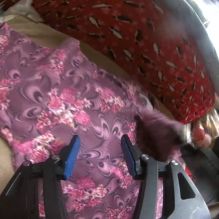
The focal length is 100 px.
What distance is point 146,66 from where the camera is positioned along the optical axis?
35.6cm

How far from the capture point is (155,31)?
0.779 ft

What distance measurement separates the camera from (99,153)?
149mm

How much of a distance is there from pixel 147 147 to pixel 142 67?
0.289 m

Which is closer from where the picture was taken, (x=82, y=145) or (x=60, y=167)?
(x=60, y=167)

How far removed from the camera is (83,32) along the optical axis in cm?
28.1

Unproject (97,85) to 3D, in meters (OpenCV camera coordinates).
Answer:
(-0.021, -0.045, 0.191)

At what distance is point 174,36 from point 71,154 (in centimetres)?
40.5

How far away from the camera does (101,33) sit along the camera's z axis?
0.281 meters

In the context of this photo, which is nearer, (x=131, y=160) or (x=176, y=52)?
(x=131, y=160)

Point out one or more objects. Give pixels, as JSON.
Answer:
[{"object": "garment", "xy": [51, 93]}]

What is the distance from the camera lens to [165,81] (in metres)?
0.385

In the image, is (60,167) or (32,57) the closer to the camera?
(60,167)

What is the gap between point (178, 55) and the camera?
0.278 m

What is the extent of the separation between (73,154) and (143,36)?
0.363 m

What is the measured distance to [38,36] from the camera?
0.142 meters

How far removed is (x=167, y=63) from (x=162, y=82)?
0.310ft

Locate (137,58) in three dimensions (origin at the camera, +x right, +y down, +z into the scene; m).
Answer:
(0.105, -0.187, 0.335)
